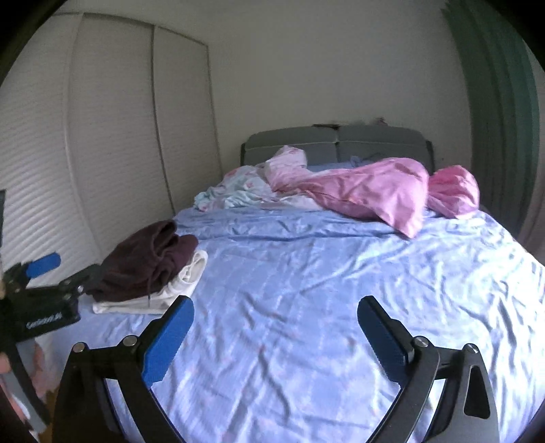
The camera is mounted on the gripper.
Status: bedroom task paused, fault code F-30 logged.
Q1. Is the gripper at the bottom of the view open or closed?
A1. The gripper is open, with its two fingers spread well apart.

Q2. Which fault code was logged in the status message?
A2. The logged fault code is F-30.

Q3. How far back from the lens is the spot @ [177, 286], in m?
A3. 0.430 m

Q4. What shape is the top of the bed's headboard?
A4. The headboard has a wide, mostly straight top with rounded corners.

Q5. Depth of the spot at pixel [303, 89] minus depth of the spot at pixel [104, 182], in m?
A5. 0.738 m

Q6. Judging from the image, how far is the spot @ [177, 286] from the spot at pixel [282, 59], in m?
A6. 2.307 m

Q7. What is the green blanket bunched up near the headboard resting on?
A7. The blanket bunched up near the headboard is pink, not green, and it rests on the bed.

